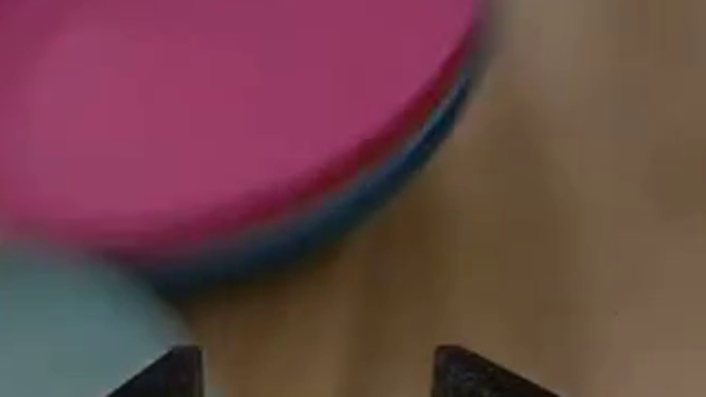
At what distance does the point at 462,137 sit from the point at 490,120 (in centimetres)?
1.4

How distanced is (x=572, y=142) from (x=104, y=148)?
0.172m

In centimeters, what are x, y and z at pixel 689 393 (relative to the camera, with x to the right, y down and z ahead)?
(9.7, 5.7, 21.5)

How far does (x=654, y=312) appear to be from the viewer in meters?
0.233

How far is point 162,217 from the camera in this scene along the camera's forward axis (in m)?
0.187

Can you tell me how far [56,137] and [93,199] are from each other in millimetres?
35

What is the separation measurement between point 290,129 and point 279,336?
0.267ft

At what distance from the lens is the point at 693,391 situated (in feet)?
0.706

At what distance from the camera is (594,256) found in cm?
24.9

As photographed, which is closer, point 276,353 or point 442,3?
point 442,3

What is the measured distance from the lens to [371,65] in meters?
0.211

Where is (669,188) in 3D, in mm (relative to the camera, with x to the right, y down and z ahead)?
(108, -3, 262)

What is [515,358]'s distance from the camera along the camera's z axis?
0.754ft

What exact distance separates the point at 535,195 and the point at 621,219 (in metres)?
0.030

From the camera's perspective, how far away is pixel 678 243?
9.75 inches

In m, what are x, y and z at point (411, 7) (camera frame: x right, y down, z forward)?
(0.016, -0.055, 0.216)

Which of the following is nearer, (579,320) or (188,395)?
(188,395)

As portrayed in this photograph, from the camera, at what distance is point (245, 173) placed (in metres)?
0.196

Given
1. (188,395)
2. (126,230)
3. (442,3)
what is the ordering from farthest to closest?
1. (442,3)
2. (126,230)
3. (188,395)

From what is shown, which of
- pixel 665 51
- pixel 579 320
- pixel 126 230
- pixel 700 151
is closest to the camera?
pixel 126 230

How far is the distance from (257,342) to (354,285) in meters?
0.040

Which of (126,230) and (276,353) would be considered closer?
(126,230)

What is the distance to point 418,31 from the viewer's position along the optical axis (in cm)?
20.9
